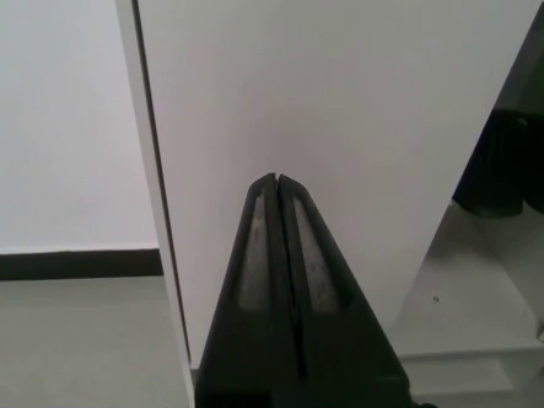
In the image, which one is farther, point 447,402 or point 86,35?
point 447,402

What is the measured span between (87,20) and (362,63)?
14.68 inches

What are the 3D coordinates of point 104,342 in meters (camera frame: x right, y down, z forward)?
(-0.276, 0.228, 0.644)

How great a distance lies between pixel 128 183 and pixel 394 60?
1.562 feet

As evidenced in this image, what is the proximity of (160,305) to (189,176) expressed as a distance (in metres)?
0.478

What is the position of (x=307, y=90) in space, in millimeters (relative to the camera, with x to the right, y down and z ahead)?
(22, -73, 261)

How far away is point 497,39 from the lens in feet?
0.855

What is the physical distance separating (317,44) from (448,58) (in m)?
0.087

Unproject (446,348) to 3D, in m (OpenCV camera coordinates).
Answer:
(0.224, 0.187, 0.537)

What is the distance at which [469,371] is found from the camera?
0.651m

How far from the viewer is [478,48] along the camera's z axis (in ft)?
0.860

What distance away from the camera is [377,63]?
0.258 m

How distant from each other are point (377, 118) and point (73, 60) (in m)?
0.406

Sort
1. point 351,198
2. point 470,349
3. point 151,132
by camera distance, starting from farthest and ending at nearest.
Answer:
point 470,349, point 351,198, point 151,132

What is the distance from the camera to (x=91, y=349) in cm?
63.4

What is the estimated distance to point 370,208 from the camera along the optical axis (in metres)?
0.337

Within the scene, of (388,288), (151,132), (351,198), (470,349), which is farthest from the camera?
(470,349)

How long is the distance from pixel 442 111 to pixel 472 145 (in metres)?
0.045

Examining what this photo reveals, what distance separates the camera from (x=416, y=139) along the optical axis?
30.0 cm

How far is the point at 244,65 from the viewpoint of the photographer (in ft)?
0.798

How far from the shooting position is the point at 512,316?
1.894 ft

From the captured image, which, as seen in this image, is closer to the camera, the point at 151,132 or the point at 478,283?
the point at 151,132

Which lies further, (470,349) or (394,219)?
(470,349)
